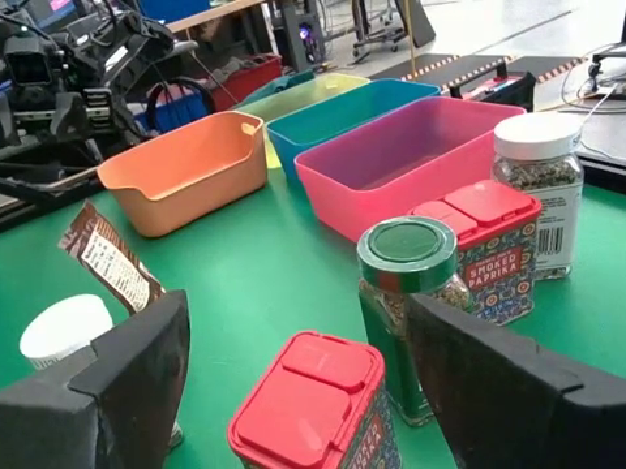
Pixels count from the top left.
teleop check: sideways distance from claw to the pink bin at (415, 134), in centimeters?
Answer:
16.5 cm to the right
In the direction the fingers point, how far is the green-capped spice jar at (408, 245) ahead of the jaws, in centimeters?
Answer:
8.5 cm
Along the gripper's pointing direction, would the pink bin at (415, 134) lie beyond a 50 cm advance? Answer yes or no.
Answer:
no
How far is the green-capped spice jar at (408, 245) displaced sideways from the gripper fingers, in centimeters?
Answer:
5.8 cm to the right
